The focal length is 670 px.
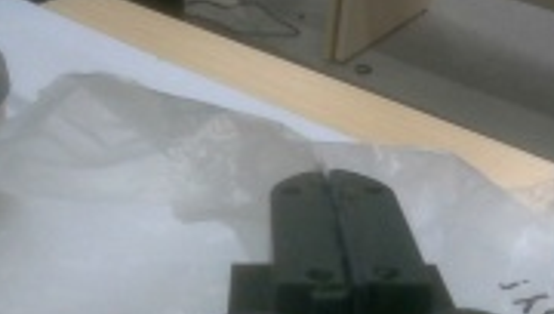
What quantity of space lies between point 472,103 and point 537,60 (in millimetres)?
401

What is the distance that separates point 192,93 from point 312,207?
419mm

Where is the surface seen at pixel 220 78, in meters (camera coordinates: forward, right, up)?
(0.566, -0.048, 0.066)

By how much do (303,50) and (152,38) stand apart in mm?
1480

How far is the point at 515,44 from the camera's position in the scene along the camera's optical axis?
2.215m

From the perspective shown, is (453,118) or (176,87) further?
(453,118)

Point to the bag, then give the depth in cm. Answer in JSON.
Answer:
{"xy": [44, 241], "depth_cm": 37.0}

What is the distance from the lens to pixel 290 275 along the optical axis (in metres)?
0.083

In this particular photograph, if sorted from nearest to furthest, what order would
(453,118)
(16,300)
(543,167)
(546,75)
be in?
(16,300) → (543,167) → (453,118) → (546,75)

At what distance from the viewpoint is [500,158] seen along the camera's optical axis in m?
0.500

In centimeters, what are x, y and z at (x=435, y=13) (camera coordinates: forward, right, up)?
(235.9, 55.2, 49.7)

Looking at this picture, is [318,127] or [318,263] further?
[318,127]

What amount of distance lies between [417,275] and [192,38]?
1.858 feet

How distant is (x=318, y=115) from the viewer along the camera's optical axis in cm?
53.2

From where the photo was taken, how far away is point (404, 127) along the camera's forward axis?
0.529 meters

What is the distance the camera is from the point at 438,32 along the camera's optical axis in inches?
88.32

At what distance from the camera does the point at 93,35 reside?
0.578m

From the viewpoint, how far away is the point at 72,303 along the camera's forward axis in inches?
13.24
